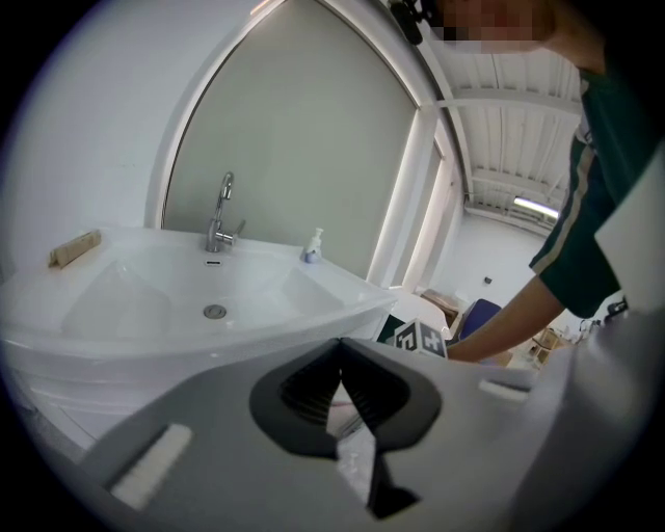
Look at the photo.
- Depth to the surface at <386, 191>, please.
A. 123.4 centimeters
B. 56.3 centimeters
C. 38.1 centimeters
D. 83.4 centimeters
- A
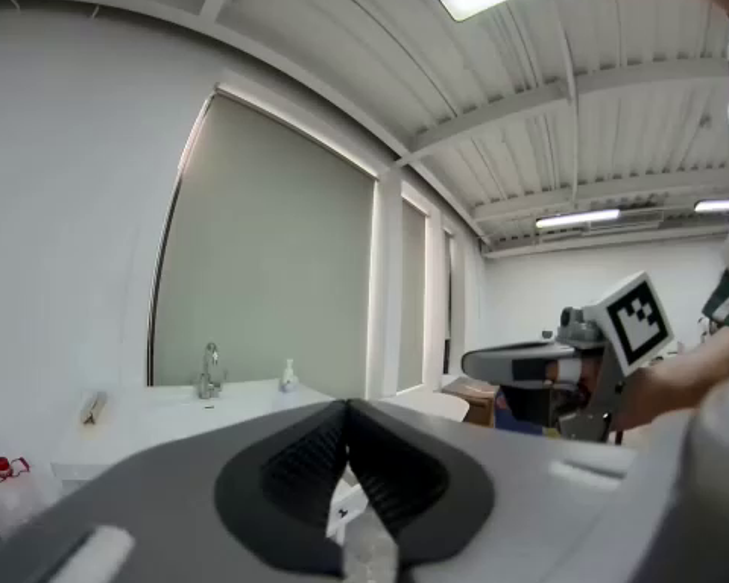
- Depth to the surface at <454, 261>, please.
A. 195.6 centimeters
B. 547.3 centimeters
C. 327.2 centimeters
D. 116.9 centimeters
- C
